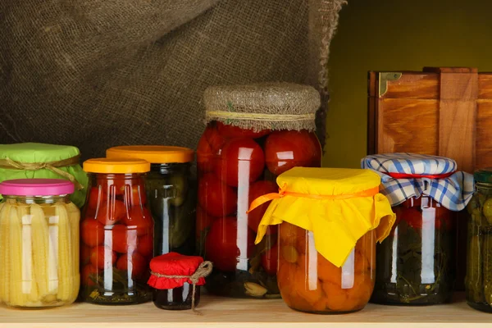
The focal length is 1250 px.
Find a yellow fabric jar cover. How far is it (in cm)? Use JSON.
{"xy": [329, 208], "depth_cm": 134.9}
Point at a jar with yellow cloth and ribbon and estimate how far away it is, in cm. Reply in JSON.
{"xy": [327, 236], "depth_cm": 134.5}
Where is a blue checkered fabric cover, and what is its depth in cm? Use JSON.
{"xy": [421, 186], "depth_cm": 139.8}
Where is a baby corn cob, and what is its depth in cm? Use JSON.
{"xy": [15, 260], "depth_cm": 137.9}
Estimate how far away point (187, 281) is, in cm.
139.2
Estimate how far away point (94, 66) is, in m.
1.706
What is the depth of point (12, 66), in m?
1.706
